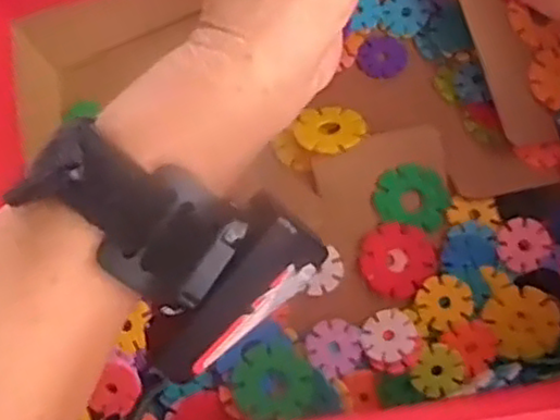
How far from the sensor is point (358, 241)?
1.443ft

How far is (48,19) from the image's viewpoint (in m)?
0.46

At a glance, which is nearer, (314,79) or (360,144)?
(314,79)

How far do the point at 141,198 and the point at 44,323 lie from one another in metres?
0.04

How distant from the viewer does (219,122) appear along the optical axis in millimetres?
210

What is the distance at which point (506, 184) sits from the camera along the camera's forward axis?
44.5cm

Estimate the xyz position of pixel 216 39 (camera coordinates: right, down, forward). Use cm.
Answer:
(-1.8, -5.0, 21.3)

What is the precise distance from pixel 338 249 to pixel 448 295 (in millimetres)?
68

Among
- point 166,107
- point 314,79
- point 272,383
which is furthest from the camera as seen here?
point 272,383

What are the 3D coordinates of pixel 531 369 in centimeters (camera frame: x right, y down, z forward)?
(13.9, 8.7, 41.6)

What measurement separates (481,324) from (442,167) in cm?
9.4

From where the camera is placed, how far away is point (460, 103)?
0.46 metres

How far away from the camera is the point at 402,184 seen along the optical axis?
44.4cm

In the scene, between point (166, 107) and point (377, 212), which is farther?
point (377, 212)

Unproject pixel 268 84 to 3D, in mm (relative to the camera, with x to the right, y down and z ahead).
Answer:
(-3, -37, 215)

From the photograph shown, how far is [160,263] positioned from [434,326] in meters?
0.26

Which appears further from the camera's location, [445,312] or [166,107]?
[445,312]

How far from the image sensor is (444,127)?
46.0 centimetres

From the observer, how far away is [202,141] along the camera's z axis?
0.693ft

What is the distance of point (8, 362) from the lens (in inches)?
7.99

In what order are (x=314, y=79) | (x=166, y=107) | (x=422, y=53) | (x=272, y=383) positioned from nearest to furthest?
(x=166, y=107), (x=314, y=79), (x=272, y=383), (x=422, y=53)

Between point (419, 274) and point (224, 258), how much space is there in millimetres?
216

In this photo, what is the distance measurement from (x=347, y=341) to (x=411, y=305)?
4.4 cm
